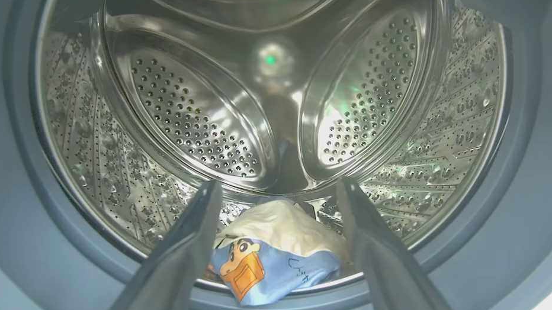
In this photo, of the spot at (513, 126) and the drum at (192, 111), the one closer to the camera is the spot at (513, 126).
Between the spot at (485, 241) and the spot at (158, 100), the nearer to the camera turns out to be the spot at (485, 241).
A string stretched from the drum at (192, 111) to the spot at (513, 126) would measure 40 centimetres.
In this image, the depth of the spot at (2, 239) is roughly 12 centimetres.
